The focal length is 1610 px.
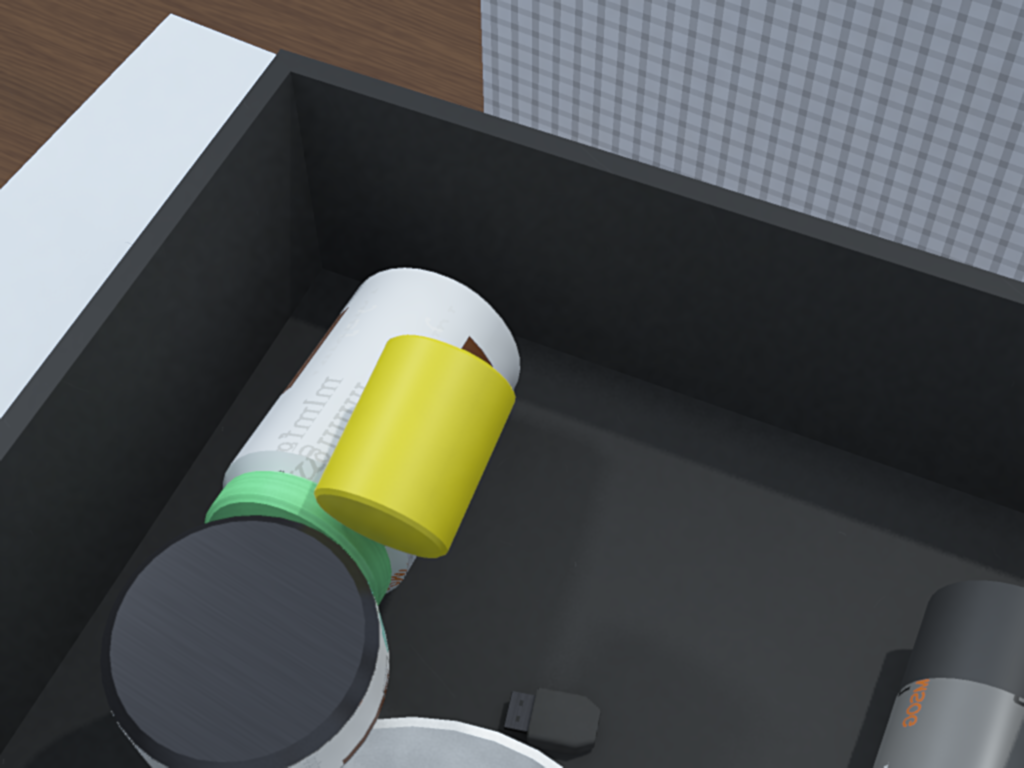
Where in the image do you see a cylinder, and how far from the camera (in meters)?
[416, 445], 0.503 meters

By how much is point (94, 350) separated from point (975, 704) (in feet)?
1.03

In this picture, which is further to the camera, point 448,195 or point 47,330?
point 47,330

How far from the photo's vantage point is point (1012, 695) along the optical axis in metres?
0.52

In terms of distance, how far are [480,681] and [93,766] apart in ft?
0.46

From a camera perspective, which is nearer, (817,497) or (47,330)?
(817,497)

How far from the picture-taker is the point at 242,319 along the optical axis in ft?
2.12

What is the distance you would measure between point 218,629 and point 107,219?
0.982 ft

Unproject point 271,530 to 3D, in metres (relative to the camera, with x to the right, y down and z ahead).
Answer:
(-0.075, 0.046, 0.503)

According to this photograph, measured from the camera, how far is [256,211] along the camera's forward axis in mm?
626

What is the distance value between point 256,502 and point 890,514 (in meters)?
0.25

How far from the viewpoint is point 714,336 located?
2.062 feet

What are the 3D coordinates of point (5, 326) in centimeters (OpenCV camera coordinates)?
(-21.8, -2.5, 69.4)

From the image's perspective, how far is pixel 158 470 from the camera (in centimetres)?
62.1

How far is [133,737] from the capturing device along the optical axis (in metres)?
0.47

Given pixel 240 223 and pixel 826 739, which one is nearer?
pixel 826 739

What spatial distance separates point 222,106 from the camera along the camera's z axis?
77.0 centimetres

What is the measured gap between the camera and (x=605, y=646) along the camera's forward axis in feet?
1.97
